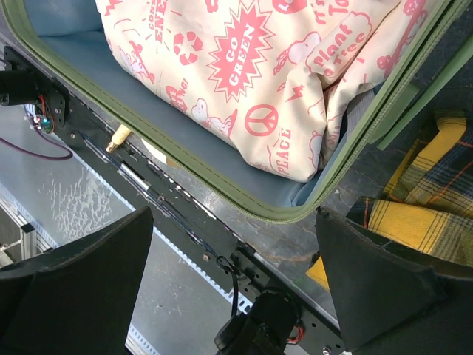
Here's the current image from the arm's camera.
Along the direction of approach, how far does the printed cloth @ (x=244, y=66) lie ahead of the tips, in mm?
Approximately 148mm
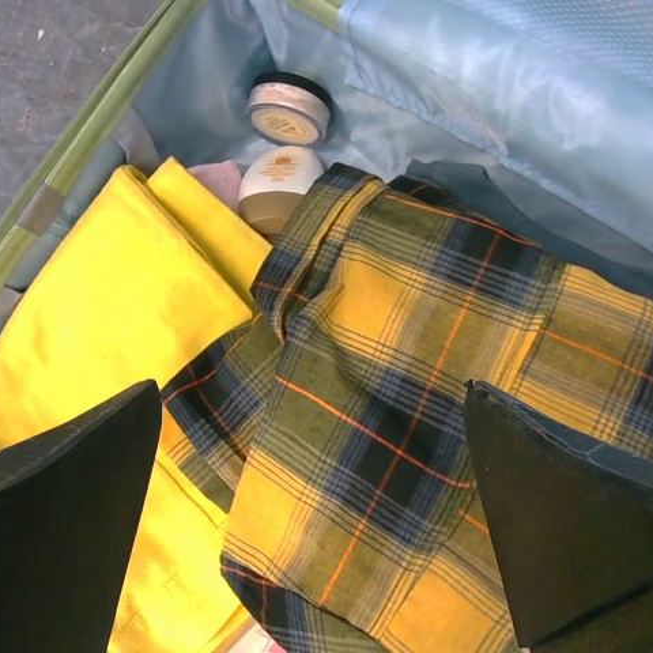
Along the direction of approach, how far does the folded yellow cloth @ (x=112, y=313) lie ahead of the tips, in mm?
Approximately 147mm
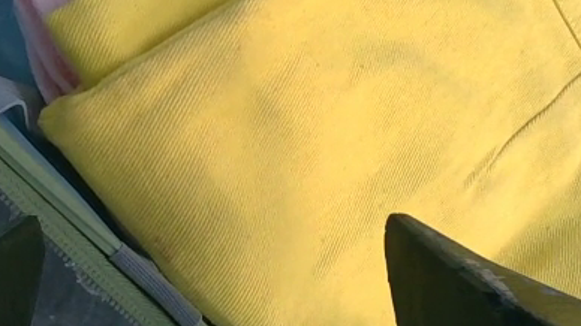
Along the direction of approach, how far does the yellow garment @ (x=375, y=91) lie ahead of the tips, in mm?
Approximately 81mm
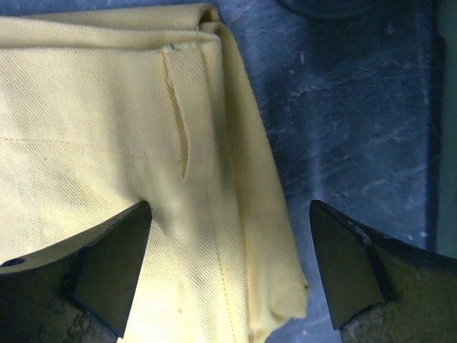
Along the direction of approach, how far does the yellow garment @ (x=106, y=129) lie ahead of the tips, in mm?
Approximately 22mm
